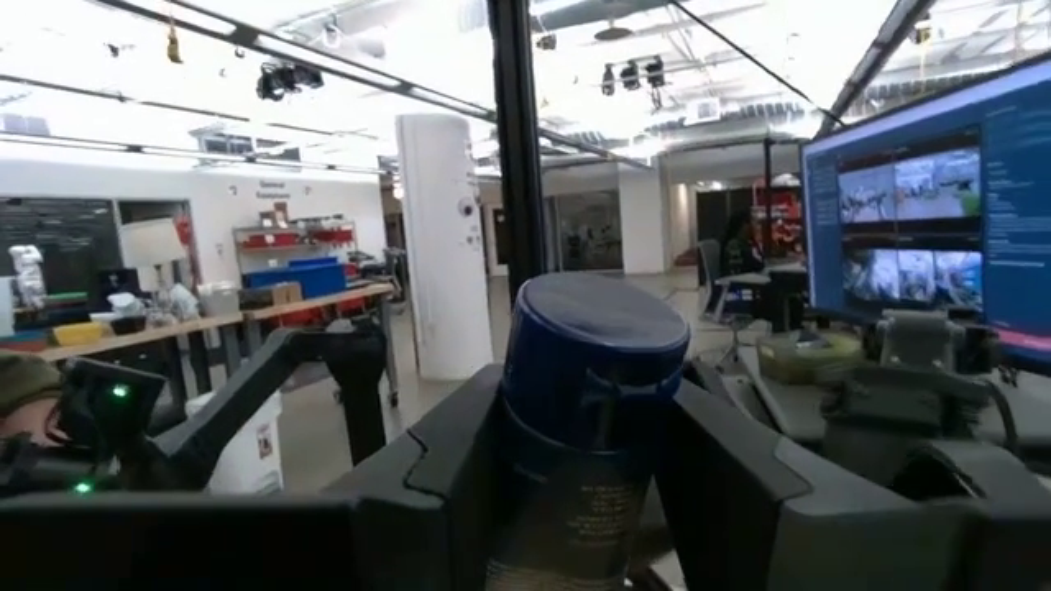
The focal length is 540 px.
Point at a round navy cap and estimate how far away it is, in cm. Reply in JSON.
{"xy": [600, 337], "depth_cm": 8.3}
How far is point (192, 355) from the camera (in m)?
3.309
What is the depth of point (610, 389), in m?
0.083
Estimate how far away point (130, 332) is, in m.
2.844
